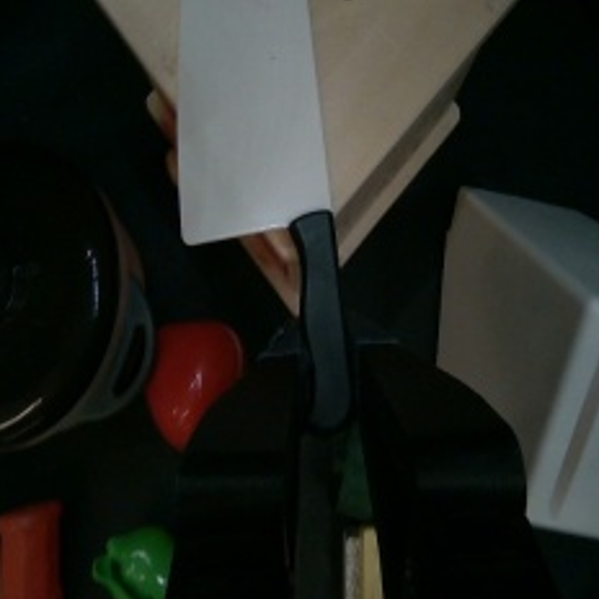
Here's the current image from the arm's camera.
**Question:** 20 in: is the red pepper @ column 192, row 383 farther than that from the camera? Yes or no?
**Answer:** no

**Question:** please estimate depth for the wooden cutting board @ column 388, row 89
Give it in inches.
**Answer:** 6.3

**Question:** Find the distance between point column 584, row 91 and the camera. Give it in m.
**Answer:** 0.278

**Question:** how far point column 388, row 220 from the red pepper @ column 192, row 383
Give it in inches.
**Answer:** 5.7

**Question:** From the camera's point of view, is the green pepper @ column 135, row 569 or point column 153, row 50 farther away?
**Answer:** green pepper @ column 135, row 569

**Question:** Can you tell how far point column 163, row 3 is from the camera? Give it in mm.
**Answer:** 151

